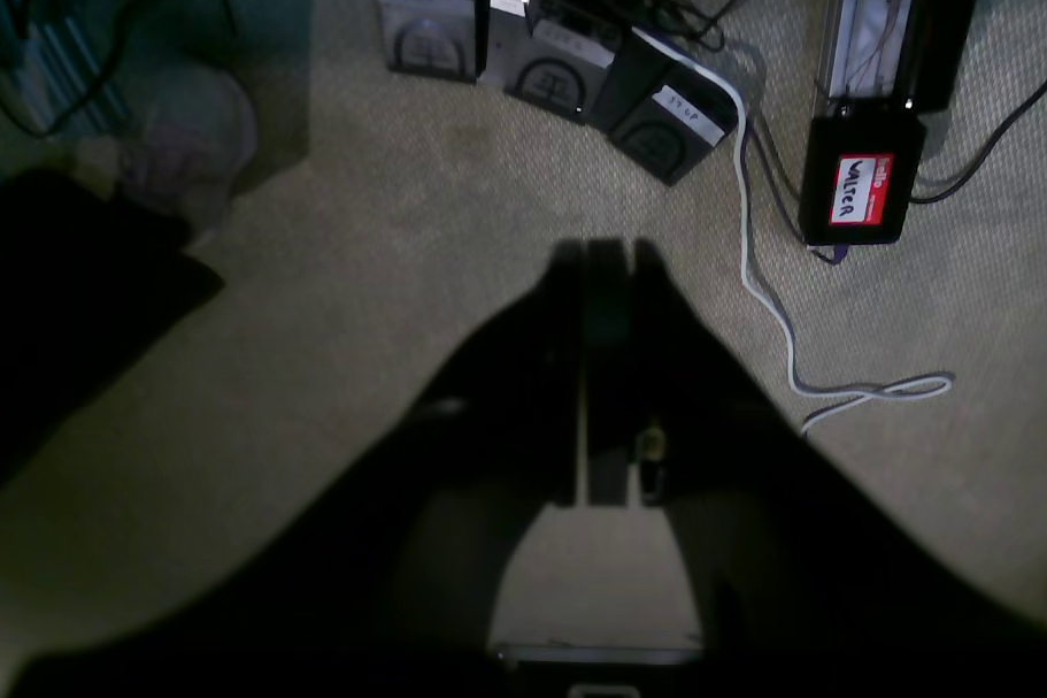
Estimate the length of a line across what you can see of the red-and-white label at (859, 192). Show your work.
Physical size: about 7.0 cm
Opposite edges: (854, 224), (867, 154)
Apparent size = sqrt((867 - 854)^2 + (224 - 154)^2) = 71 px
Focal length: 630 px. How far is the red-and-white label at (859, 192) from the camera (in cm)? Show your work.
Distance from the camera = focal length * physical size / apparent size = 630 * 7.0 / 71 = 62.1 cm
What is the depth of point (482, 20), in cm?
61.5
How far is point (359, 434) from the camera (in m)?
1.07
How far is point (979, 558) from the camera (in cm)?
116.1
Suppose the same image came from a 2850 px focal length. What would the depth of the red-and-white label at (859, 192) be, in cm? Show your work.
Distance from the camera = focal length * physical size / apparent size = 2850 * 7.0 / 71 = 281.0 cm
